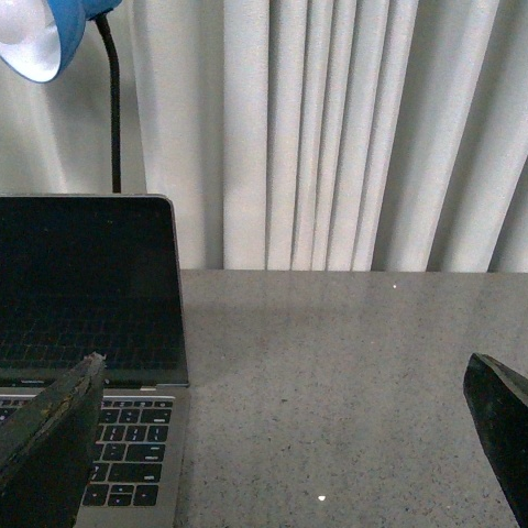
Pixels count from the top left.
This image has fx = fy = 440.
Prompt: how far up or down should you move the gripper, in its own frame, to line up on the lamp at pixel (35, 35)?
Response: up: 58 mm

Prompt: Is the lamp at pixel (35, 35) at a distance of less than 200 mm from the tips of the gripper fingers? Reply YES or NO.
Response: NO

